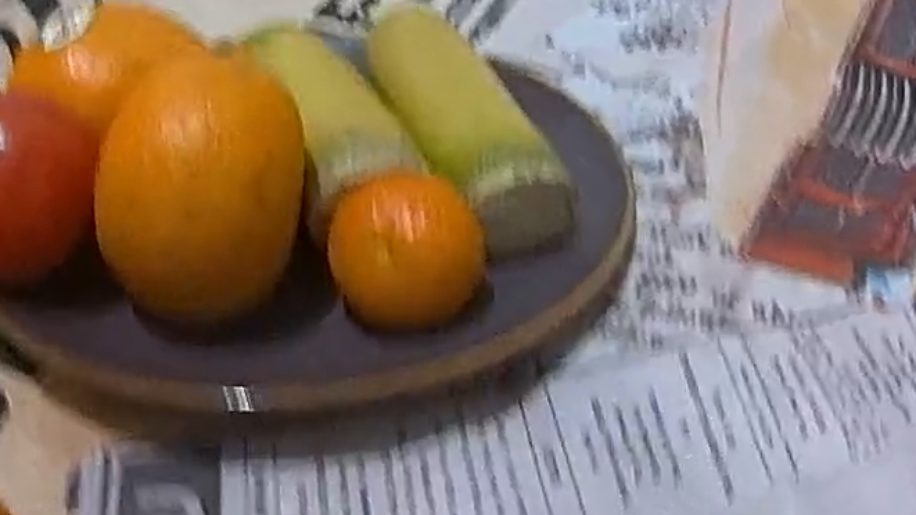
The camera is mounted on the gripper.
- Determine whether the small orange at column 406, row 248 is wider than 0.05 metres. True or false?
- false
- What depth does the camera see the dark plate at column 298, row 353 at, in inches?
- ~7.8 inches
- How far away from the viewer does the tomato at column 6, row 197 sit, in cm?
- ~17.4 centimetres
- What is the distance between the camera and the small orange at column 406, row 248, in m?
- ~0.191 metres
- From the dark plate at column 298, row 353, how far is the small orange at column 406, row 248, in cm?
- ~3.5 centimetres
